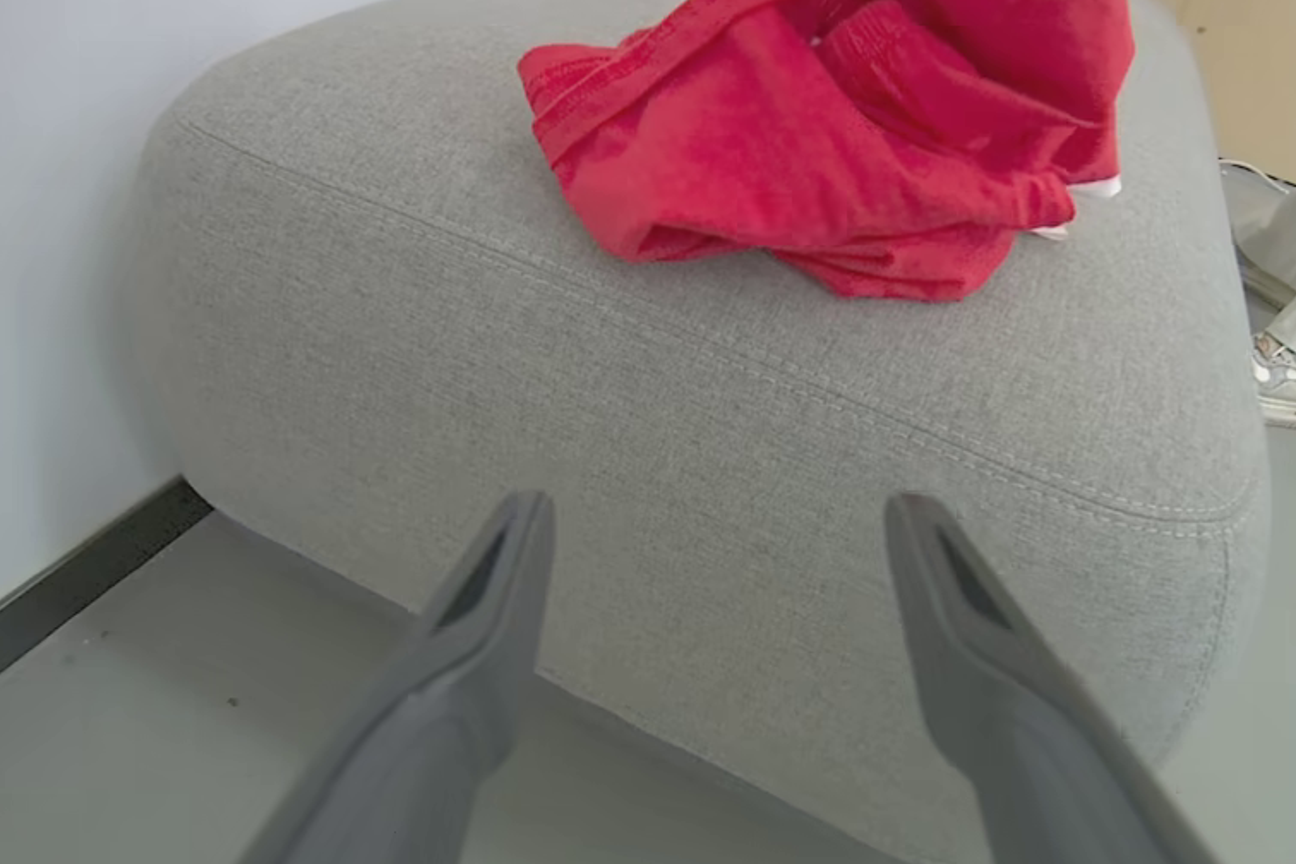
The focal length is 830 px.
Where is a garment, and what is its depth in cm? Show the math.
Location: (854, 117)
Opposite edges: (527, 53), (1130, 53)
Apparent size = 1130 - 527 = 603 px
Real size ≈ 21.6 cm
Distance = focal length · real size / apparent size = 830 · 21.6 / 603 = 29.7 cm
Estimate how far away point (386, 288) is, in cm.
33.2
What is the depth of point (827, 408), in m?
0.310
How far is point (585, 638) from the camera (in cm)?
38.3
